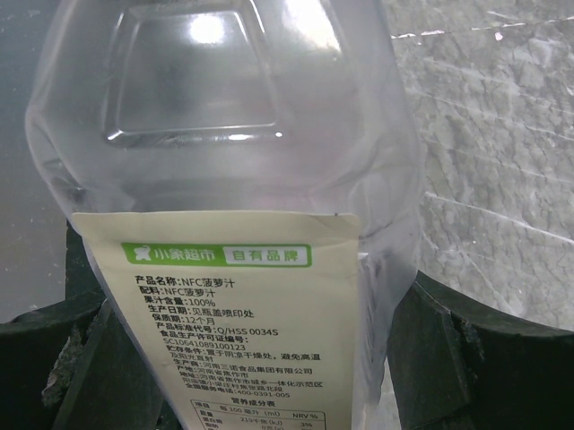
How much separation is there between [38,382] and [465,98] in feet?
1.012

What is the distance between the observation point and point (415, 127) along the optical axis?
28.6cm

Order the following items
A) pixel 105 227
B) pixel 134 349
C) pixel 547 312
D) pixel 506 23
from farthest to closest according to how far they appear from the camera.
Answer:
pixel 506 23, pixel 547 312, pixel 134 349, pixel 105 227

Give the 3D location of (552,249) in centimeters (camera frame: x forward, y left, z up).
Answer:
(25.9, -19.2, -2.7)

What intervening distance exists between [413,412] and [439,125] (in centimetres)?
23.9

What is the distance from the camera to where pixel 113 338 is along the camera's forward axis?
0.084 metres

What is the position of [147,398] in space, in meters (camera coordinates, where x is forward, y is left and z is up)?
(0.103, 0.043, -0.055)

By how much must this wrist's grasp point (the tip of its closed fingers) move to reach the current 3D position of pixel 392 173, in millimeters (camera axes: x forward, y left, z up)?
(142, -87, 51)

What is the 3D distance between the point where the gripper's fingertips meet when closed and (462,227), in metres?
0.180

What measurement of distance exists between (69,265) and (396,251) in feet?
0.918

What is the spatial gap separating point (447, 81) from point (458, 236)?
0.410 feet

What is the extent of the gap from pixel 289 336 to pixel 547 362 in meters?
0.045

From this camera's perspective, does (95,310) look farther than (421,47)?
No

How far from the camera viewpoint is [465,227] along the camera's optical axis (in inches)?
10.58

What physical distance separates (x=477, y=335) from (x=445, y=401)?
21 millimetres

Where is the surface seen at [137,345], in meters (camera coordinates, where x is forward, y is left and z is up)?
(0.083, 0.037, -0.031)

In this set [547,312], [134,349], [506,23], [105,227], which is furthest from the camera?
[506,23]

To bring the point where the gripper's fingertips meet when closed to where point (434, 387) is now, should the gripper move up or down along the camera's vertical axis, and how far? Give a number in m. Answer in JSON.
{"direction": "down", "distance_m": 0.021}

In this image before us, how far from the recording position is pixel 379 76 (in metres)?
0.301

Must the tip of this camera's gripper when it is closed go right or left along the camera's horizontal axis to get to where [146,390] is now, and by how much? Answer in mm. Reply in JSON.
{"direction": "left", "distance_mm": 37}

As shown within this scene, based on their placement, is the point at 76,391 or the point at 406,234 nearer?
the point at 76,391

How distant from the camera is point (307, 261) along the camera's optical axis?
0.063 meters

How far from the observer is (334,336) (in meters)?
0.073

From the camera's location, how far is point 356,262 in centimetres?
6.3

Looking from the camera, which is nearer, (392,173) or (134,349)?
(134,349)

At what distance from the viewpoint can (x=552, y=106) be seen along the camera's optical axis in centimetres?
27.0

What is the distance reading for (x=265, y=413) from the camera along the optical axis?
0.089 m
